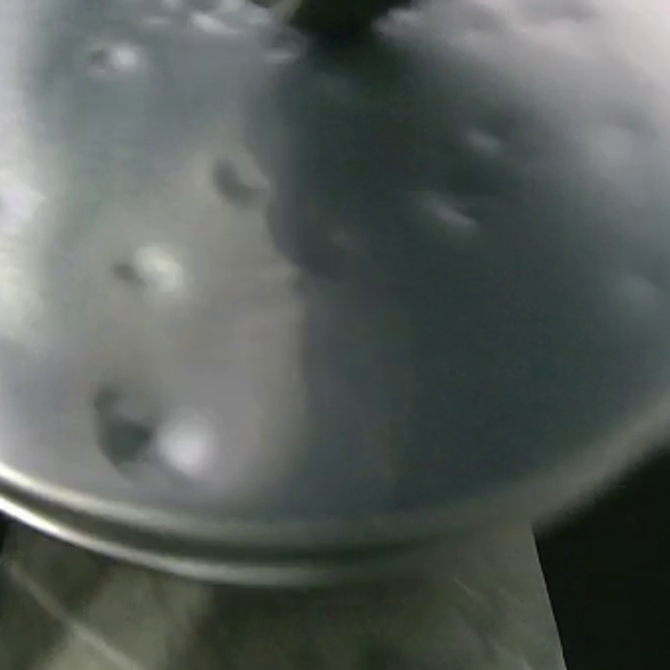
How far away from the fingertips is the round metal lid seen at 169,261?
About 9.4 cm straight-line.
